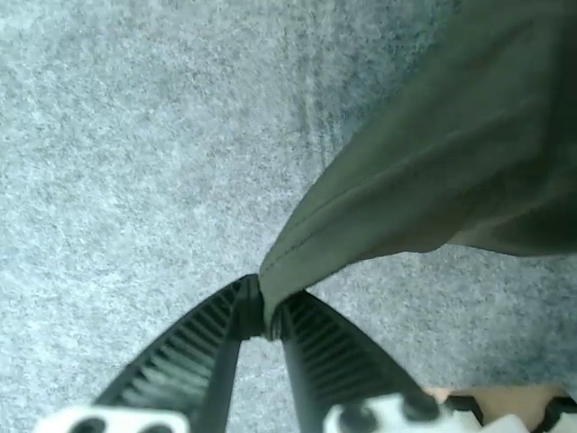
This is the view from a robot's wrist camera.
<question>what depth is the surface at (x=547, y=311) at
Reply in plain English.</question>
<answer>The camera is 20.5 centimeters from the surface at (x=547, y=311).</answer>
<question>what depth is the surface at (x=149, y=409) at
Reply in plain English.</question>
<answer>The camera is 7.9 centimeters from the surface at (x=149, y=409).</answer>
<question>what depth is the surface at (x=570, y=142) at
Reply in plain English.</question>
<answer>The camera is 17.2 centimeters from the surface at (x=570, y=142).</answer>
<question>what depth is the surface at (x=403, y=67) at
Reply in plain English.</question>
<answer>The camera is 18.5 centimeters from the surface at (x=403, y=67).</answer>
